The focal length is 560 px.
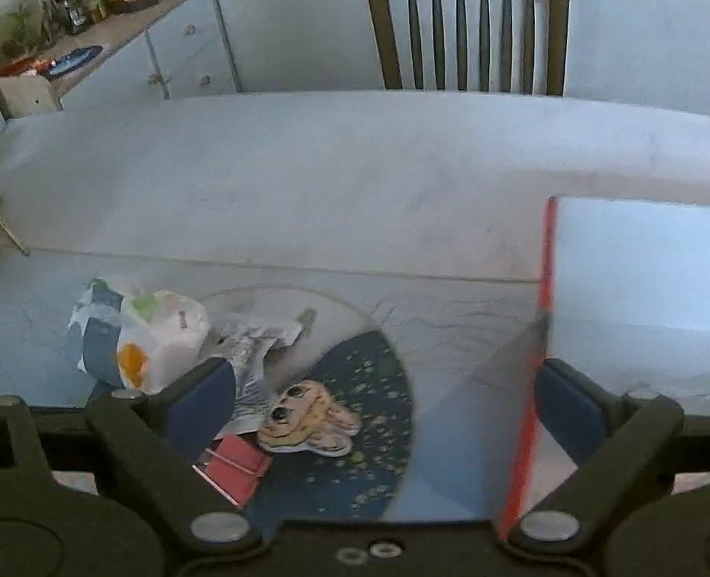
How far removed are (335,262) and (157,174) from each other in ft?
0.919

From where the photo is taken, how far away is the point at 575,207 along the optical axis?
303 mm

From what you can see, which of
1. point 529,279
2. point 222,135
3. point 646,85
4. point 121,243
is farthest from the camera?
point 646,85

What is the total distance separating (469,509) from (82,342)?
30.2 cm

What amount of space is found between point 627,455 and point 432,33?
4.139ft

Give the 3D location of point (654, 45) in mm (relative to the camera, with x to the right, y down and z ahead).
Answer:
(683, -546, 1051)

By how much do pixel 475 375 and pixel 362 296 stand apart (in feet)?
0.367

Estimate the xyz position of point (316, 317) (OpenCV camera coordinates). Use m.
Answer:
(-0.029, 0.022, 0.419)

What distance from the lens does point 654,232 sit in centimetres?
29.6

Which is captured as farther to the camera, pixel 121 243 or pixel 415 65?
pixel 415 65

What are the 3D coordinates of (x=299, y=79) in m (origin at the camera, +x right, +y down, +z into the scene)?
(-0.151, -0.540, 1.377)

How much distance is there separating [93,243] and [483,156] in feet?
1.341

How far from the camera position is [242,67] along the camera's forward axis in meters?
1.388

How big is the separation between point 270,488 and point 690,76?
4.206 ft

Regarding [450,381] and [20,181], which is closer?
[450,381]

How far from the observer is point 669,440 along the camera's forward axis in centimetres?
7.5

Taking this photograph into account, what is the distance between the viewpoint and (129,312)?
0.371m

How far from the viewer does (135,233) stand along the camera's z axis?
0.532 m

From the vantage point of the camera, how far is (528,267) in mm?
419

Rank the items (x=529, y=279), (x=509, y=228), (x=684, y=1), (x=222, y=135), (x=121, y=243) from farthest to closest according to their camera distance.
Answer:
(x=684, y=1), (x=222, y=135), (x=121, y=243), (x=509, y=228), (x=529, y=279)

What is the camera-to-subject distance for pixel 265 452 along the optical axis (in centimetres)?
34.3

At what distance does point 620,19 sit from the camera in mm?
1033

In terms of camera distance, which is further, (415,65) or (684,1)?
(415,65)
